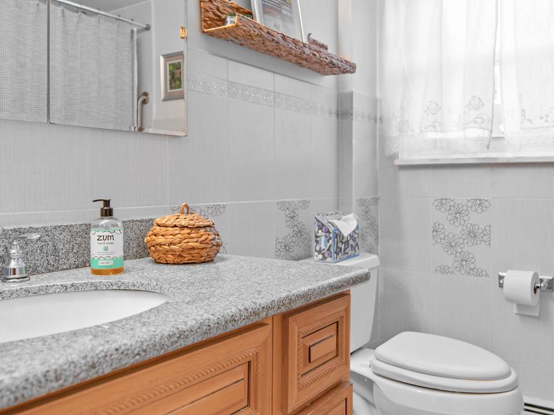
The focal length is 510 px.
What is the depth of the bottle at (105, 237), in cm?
114.5
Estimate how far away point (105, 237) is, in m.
1.107
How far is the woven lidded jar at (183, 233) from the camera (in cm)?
121.5
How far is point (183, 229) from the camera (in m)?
1.147
